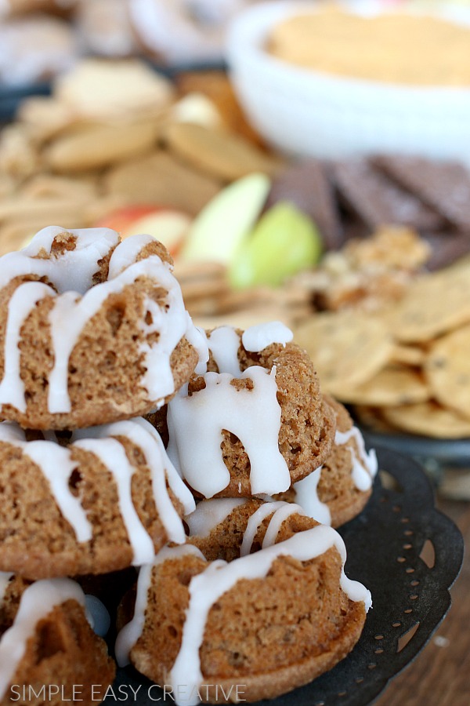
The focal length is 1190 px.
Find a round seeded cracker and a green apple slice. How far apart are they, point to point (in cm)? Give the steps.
Round seeded cracker: pixel (345, 348), depth ≈ 55.7 cm
Green apple slice: pixel (276, 249), depth ≈ 63.8 cm
Gap across the image ≈ 6.1 cm
Depth gap = 63.8 − 55.7 = 8.1 cm
Distance = √(gap across the image² + depth gap²) = √(6.1² + 8.1²) = 10.1 cm
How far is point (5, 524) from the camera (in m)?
0.363
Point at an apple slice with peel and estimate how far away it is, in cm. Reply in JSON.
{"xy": [150, 223], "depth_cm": 63.7}
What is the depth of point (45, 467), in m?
0.362
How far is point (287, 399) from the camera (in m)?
0.391
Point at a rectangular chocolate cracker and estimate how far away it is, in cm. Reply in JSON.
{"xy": [381, 198], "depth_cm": 65.8}
